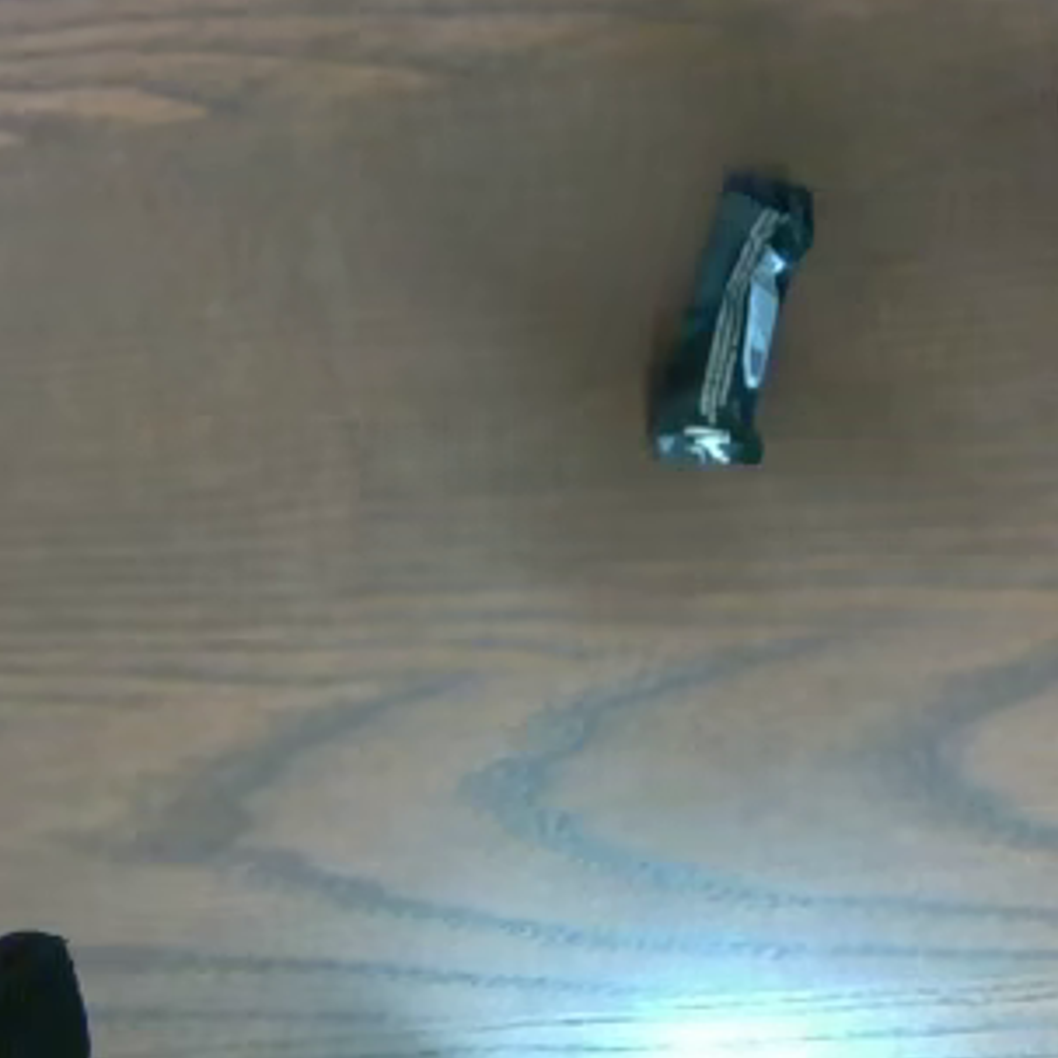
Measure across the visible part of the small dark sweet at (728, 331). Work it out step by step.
Actual size ≈ 8.1 cm
Endpoints: (698, 461), (765, 179)
Apparent size = √((765 - 698)² + (461 - 179)²) = 290 px
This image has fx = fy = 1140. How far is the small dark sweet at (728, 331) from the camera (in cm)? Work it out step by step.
Depth = focal length · actual size / apparent size = 1140 · 8.1 / 290 = 31.8 cm
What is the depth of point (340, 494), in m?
0.333
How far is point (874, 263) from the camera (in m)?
0.327
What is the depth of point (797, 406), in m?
0.324
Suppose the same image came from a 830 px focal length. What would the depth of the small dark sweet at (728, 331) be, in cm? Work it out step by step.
Depth = focal length · actual size / apparent size = 830 · 8.1 / 290 = 23.2 cm
